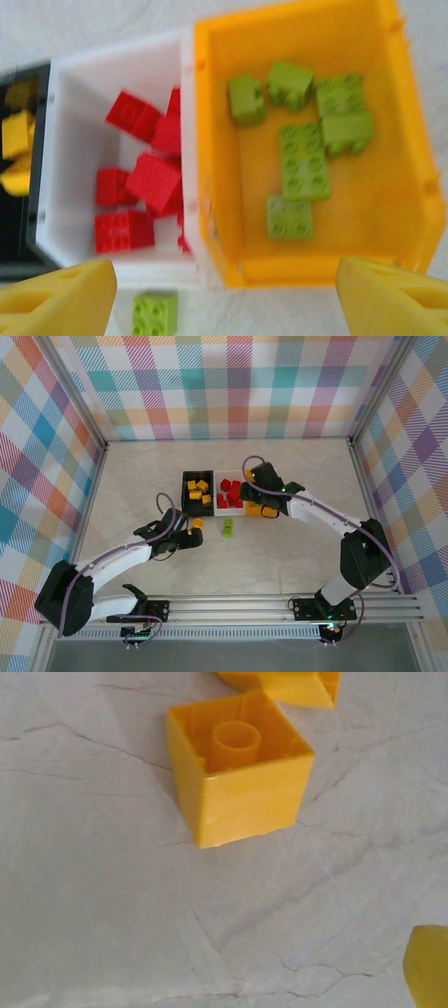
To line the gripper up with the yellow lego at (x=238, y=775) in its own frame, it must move 3 centimeters up.
